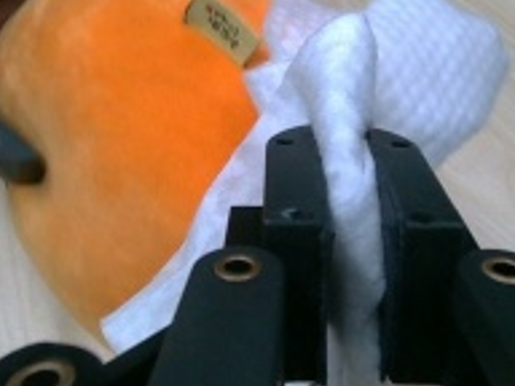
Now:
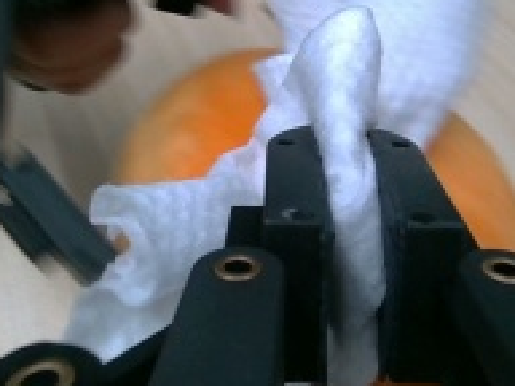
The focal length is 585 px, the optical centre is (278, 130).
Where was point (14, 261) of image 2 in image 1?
out of view
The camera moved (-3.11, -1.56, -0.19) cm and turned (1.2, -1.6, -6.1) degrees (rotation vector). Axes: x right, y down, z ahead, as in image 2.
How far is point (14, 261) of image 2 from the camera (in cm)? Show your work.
In image 1: out of view, so can't triangulate
Depth ~ 23.4 cm
